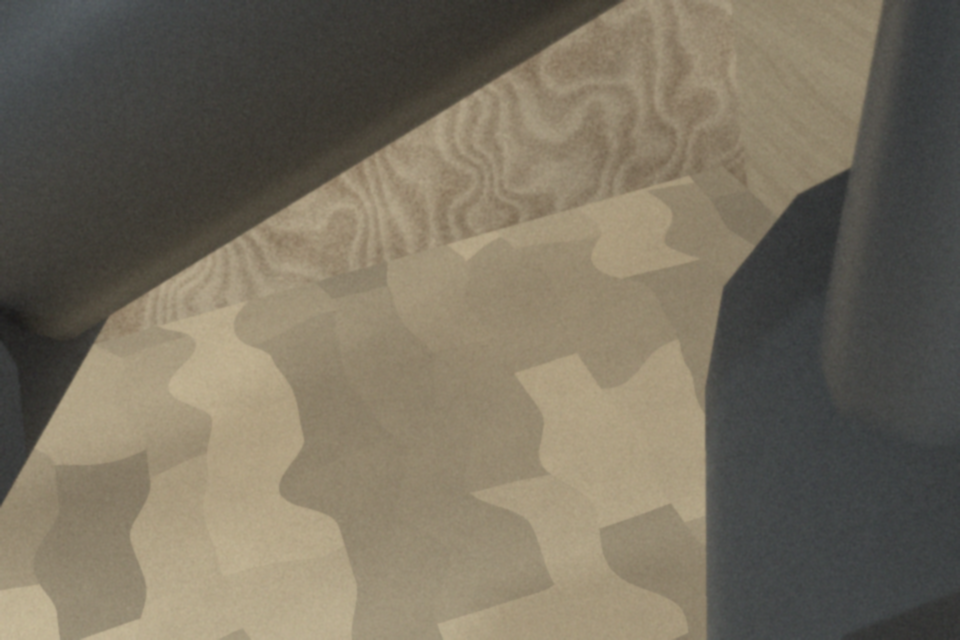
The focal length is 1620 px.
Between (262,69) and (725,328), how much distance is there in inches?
3.66

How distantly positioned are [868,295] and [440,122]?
0.55 metres

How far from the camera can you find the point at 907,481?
20.4 centimetres

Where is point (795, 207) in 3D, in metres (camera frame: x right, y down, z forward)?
(0.054, -0.019, 0.279)

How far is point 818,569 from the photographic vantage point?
0.20 meters

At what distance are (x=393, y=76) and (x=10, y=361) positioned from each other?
0.12 metres

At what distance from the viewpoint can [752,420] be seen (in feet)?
0.81

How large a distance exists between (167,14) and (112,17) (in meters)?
0.01

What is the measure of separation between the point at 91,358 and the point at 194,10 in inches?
20.94

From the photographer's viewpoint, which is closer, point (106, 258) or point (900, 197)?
point (900, 197)

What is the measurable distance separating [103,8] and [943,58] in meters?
0.13

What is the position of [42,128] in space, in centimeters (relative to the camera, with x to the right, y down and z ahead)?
(-7.2, -3.2, 26.7)

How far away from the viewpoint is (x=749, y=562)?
0.22 metres

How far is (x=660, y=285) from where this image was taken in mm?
720

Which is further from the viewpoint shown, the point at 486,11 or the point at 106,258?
the point at 106,258

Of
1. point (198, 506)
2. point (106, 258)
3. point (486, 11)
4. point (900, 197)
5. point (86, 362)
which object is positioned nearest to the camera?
point (900, 197)

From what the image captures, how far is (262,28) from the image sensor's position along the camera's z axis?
236mm

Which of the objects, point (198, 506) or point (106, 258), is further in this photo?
point (198, 506)

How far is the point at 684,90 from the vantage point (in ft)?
2.56

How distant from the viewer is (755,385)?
0.835 feet

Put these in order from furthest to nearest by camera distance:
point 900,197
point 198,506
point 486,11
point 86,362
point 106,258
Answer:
point 86,362 > point 198,506 > point 106,258 > point 486,11 > point 900,197

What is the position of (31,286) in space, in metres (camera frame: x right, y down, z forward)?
(-0.085, -0.006, 0.305)

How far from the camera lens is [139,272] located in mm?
305
